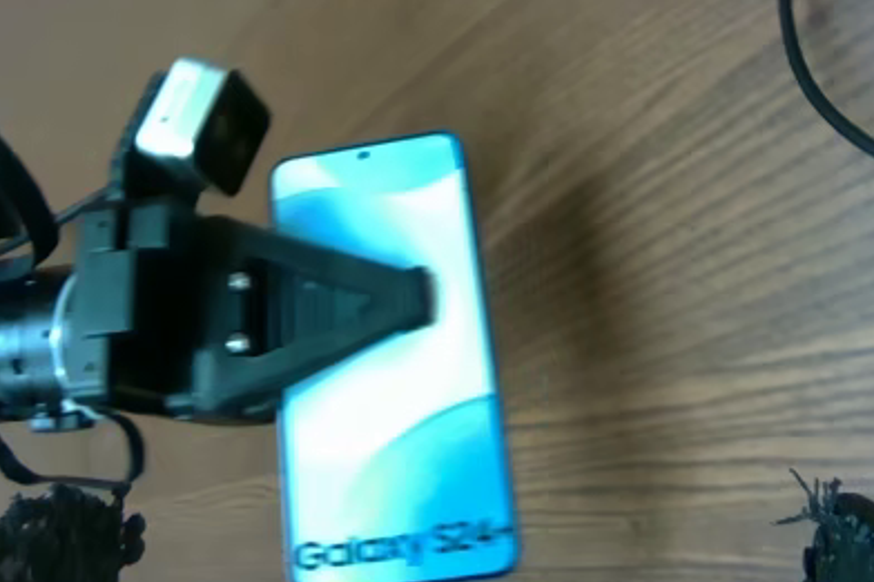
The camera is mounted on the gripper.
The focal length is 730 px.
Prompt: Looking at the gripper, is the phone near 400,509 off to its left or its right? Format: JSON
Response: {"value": "left"}

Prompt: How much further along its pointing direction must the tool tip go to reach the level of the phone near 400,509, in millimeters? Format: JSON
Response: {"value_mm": 108}

